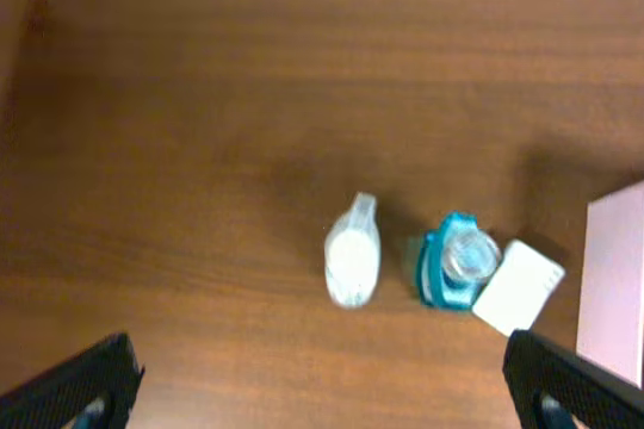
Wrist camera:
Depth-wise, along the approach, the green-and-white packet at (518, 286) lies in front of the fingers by 242 millimetres.
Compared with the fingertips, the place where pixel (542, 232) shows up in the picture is higher.
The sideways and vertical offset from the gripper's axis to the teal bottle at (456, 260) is 87 millimetres to the right and 67 millimetres down.
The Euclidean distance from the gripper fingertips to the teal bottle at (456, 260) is 183 millimetres.
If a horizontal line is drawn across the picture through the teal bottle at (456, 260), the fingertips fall below it.
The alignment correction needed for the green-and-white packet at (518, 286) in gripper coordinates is 191 millimetres to the right and 159 millimetres down.
